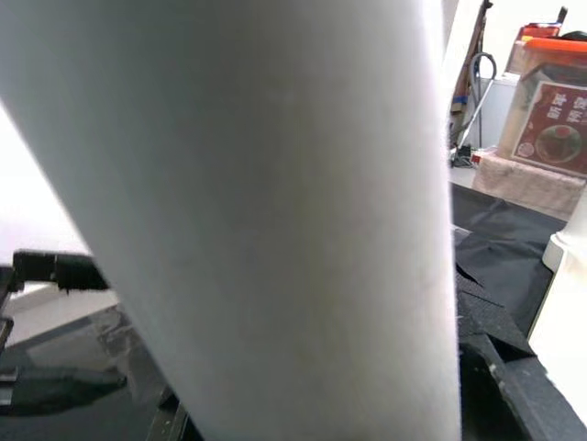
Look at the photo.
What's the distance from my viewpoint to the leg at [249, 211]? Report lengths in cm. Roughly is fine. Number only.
4

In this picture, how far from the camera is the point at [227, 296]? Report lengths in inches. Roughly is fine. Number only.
2

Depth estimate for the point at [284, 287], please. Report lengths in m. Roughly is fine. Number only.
0.05

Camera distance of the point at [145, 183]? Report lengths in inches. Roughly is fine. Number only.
2

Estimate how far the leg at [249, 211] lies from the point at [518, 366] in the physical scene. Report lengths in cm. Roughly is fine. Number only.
6

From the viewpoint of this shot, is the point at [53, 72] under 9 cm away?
Yes.

